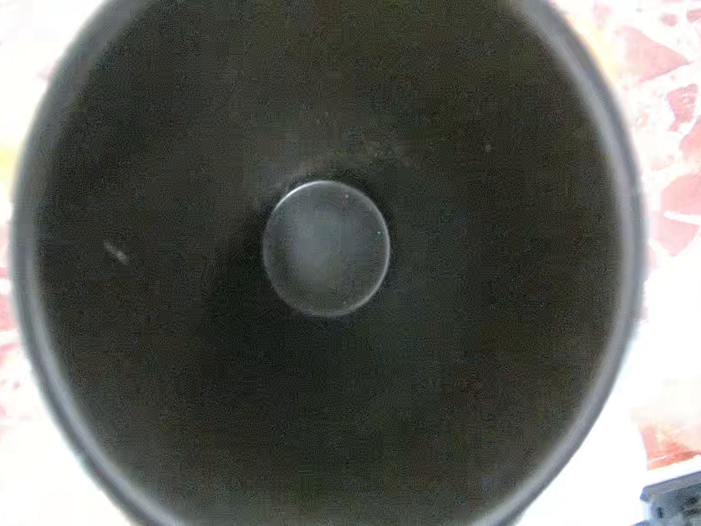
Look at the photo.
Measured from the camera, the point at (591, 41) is 34.8 centimeters away.
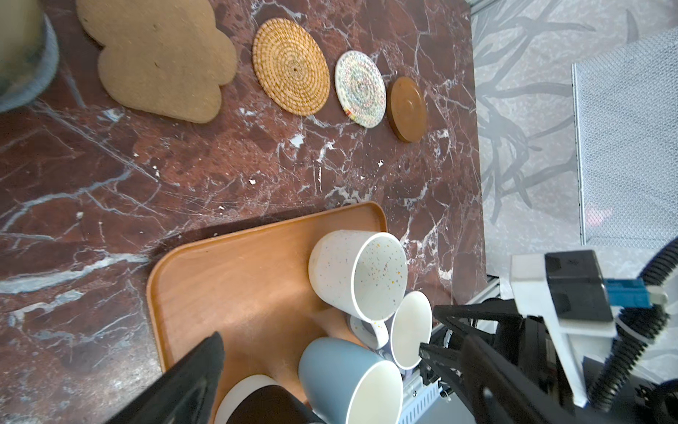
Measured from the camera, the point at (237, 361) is 26.5 centimeters away.
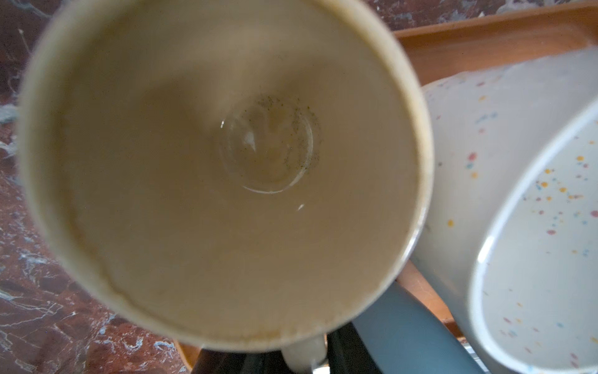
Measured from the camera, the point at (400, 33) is 10.8 centimeters away.
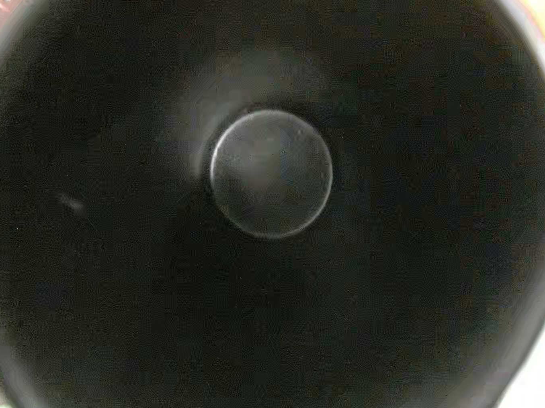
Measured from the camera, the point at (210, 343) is 7.0 centimeters away.
